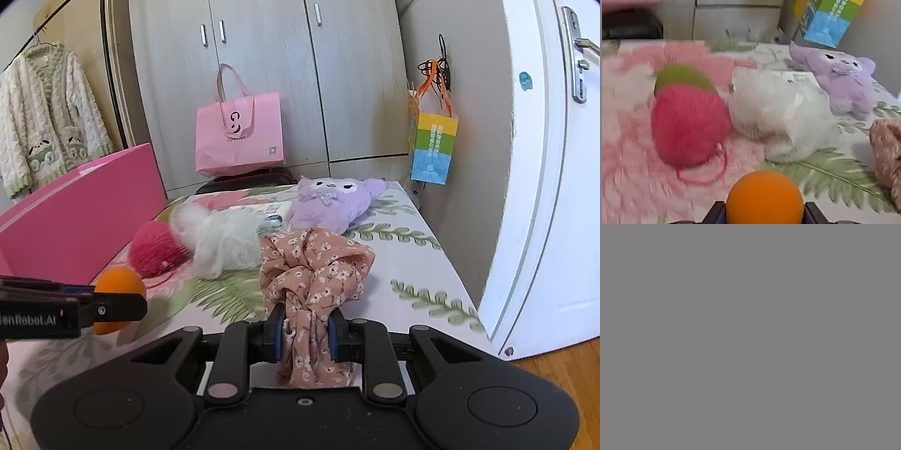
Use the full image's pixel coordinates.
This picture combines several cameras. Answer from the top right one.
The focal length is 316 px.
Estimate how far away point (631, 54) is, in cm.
32.9
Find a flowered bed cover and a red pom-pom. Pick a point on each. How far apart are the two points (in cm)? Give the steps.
Flowered bed cover: pixel (623, 146), depth ≈ 21.6 cm
Red pom-pom: pixel (689, 128), depth ≈ 19.9 cm
Difference in the image plane ≈ 5.6 cm
Depth difference = 21.6 - 19.9 = 1.7 cm
Distance = √(difference in the image plane² + depth difference²) = √(5.6² + 1.7²) = 5.9 cm
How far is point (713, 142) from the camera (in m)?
0.209
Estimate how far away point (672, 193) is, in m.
0.193
